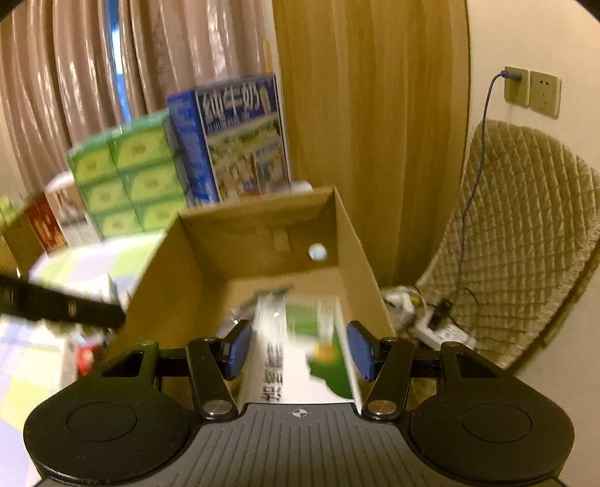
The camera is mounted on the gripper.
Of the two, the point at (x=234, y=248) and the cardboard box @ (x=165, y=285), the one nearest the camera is the cardboard box @ (x=165, y=285).
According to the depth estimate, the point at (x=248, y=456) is 4.3 cm from the camera.
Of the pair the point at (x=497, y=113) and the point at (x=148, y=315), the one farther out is the point at (x=497, y=113).
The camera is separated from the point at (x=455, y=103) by 57.8 cm.
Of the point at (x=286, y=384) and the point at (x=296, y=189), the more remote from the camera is the point at (x=296, y=189).
